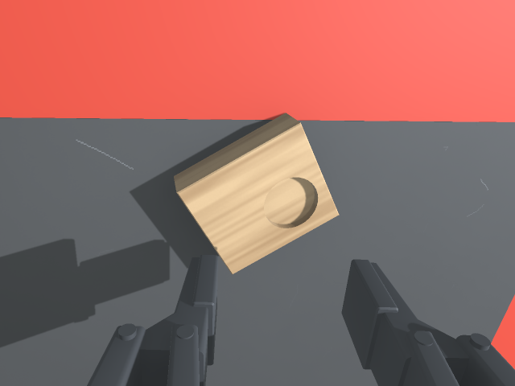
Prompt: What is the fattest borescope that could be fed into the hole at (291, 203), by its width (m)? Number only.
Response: 0.026

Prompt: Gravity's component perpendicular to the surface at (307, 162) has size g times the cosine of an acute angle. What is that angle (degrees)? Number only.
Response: 0

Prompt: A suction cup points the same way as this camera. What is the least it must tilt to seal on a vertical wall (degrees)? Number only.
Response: 60

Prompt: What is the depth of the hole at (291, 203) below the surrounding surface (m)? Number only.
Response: 0.004

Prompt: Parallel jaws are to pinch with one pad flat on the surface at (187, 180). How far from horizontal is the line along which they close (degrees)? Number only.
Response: 0

